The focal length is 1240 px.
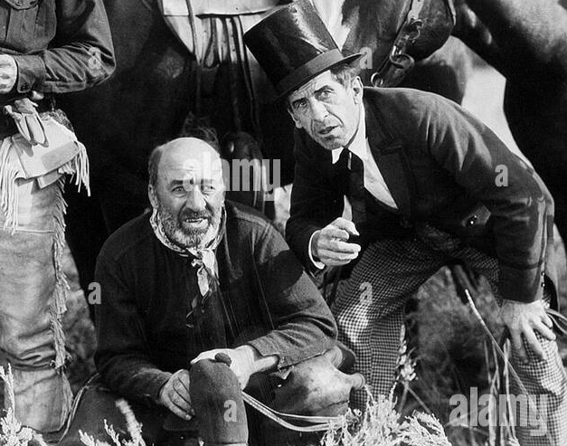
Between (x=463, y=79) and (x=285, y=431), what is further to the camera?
(x=463, y=79)

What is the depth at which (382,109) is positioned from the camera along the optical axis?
4.40 metres

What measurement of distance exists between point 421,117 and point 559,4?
1.03 m

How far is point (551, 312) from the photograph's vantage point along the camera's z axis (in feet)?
15.0

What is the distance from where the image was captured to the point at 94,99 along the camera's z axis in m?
4.88

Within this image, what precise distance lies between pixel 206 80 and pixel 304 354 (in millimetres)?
1298

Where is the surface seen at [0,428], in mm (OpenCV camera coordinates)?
(-1113, 807, 4839)

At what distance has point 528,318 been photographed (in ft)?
14.3

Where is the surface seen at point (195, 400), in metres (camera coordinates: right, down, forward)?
(-0.29, 0.58, 4.04)

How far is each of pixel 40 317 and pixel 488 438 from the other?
1837mm

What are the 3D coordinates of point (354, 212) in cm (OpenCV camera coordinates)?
(26, -4, 453)

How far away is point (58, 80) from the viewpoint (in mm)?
4247

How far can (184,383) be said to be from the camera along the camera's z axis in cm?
413

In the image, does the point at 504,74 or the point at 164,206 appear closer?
the point at 164,206

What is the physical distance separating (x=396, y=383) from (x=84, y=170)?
1521 millimetres

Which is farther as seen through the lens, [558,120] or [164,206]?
[558,120]

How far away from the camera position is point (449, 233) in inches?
178

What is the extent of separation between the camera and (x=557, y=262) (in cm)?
554

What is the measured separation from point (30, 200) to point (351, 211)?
1166mm

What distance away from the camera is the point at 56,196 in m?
4.45

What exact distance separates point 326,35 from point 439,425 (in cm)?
146
